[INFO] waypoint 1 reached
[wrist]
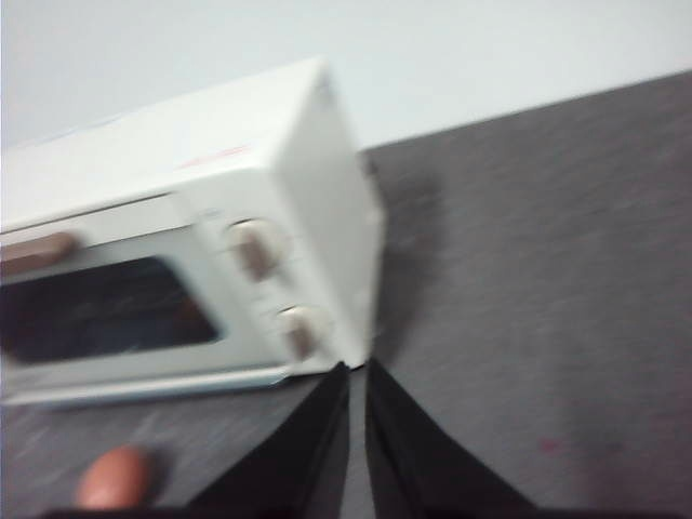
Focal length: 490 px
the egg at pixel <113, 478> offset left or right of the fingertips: Left by 172 mm
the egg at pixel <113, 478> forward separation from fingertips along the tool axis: 165 mm
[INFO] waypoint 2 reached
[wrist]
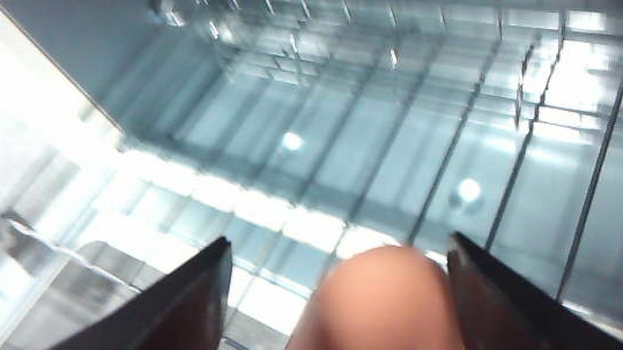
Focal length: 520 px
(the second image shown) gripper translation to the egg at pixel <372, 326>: Right by 6 mm, down by 8 mm, back by 16 mm
